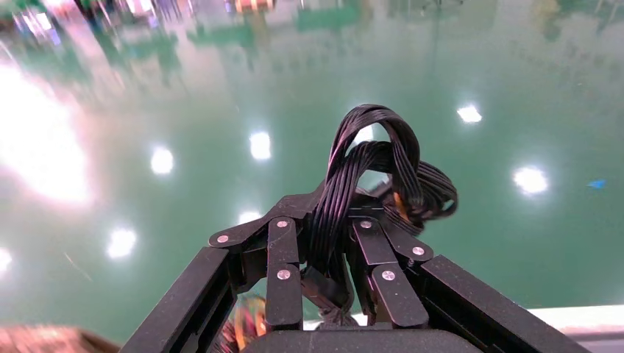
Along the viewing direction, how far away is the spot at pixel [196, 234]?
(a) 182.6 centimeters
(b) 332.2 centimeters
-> (a)
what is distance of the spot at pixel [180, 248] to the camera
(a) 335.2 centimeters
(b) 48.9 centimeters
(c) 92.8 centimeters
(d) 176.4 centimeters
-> (d)
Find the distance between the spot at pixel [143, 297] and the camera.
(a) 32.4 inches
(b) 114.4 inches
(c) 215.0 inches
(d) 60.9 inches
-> (d)
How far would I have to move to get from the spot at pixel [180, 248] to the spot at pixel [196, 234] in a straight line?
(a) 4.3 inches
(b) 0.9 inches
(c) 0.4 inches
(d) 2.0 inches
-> (a)
